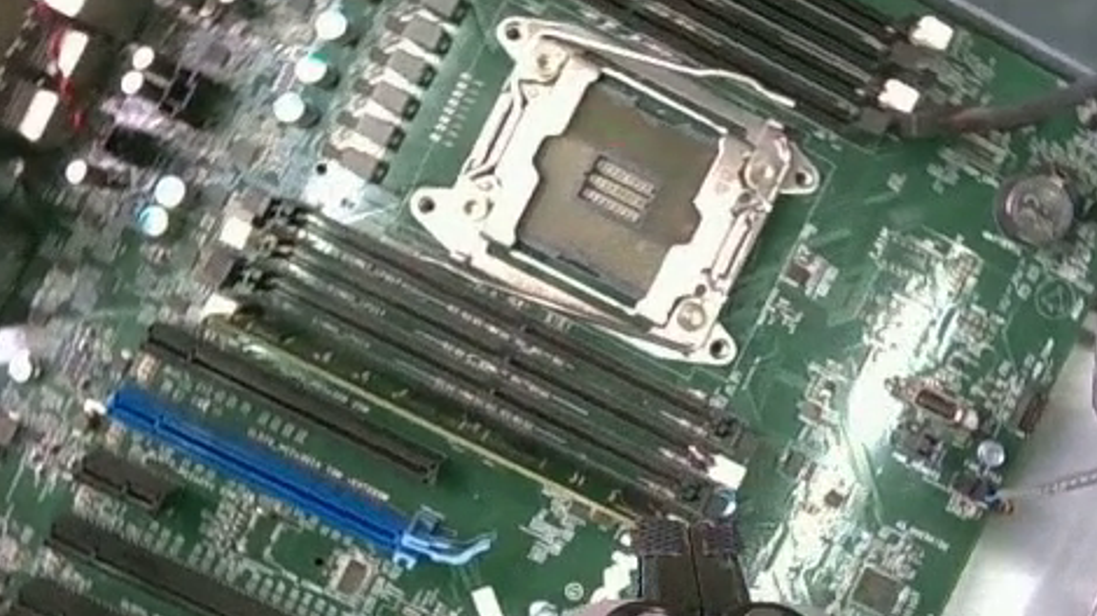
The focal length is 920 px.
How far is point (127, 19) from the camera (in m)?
0.256
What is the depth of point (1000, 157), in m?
0.275
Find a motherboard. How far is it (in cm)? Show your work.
Location: (500, 222)
Endpoints: (49, 187), (956, 578)
Size in pixels = √((956 − 49)² + (578 − 187)²) = 988 px
Real size ≈ 29.0 cm
Depth = focal length × real size ÷ size in pixels = 920 × 29.0 ÷ 988 = 27.0 cm
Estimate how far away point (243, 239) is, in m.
0.246
